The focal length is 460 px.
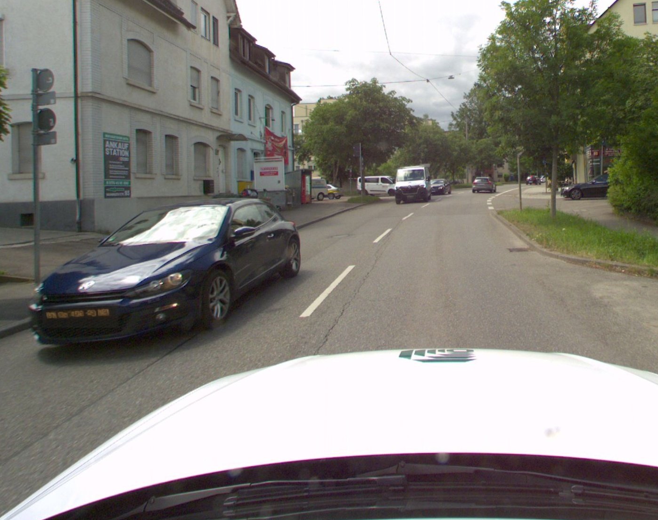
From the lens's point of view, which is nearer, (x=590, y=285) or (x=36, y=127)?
(x=590, y=285)

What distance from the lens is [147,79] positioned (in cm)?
1719

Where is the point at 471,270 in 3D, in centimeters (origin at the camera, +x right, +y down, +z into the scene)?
(231, 19, 721)

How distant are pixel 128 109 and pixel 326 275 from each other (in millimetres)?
11989

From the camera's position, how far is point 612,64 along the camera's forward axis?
9.91m

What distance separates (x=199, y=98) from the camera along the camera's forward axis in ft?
67.0

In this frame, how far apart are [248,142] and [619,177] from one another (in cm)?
1865

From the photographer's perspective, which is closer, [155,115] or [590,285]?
[590,285]

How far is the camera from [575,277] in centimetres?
626

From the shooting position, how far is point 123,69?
15876 millimetres

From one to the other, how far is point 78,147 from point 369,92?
2280 cm

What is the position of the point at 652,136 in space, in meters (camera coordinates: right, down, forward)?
(8.18, -2.96, 9.89)

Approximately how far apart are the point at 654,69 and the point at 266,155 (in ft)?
77.2

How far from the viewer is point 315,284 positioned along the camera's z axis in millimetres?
7110

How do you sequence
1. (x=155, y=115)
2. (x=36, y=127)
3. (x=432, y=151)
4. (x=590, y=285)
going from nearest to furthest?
(x=590, y=285) < (x=36, y=127) < (x=155, y=115) < (x=432, y=151)

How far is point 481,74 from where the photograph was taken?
12.3 metres

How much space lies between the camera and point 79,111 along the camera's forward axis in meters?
14.8

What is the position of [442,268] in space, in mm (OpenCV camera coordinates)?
(1917, 160, 7541)

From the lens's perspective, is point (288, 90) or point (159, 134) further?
point (288, 90)

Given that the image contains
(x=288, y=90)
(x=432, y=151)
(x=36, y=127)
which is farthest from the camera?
(x=432, y=151)

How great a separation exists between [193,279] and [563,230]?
283 inches

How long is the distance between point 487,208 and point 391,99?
50.2ft

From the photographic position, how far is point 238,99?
24.5 meters
